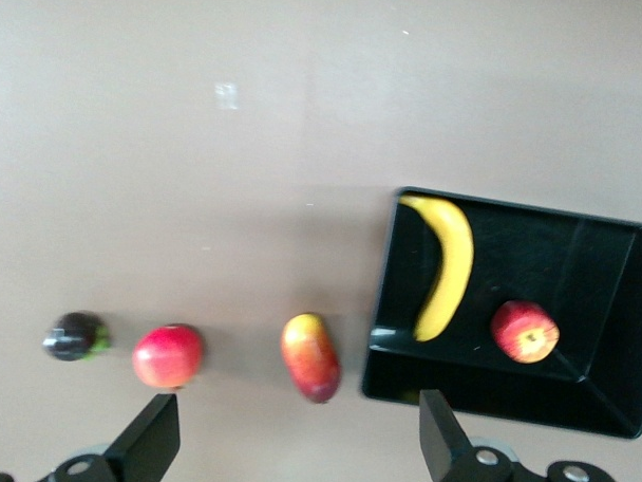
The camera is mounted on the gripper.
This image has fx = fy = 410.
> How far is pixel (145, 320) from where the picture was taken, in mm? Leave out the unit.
561
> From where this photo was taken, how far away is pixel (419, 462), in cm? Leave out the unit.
58.6
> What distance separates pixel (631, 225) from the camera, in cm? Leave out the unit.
44.0
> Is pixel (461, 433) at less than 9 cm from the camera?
No.
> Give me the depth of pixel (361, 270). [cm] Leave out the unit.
52.4
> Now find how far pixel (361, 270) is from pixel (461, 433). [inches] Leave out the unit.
16.1
